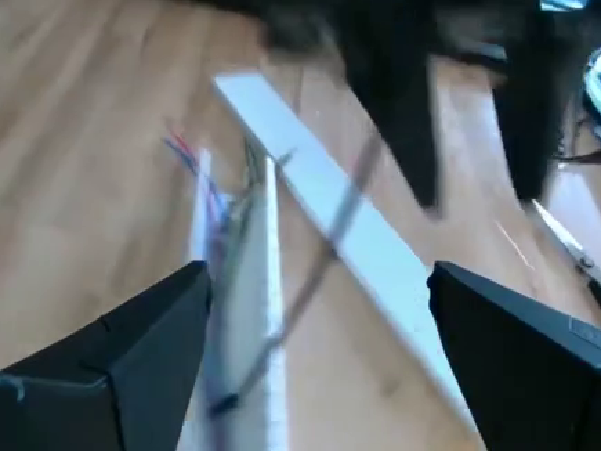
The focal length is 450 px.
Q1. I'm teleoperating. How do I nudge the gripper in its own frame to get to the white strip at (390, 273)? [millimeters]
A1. Right by 72 mm, down by 113 mm, forward by 207 mm

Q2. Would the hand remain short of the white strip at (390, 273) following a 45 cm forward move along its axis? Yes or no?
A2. No

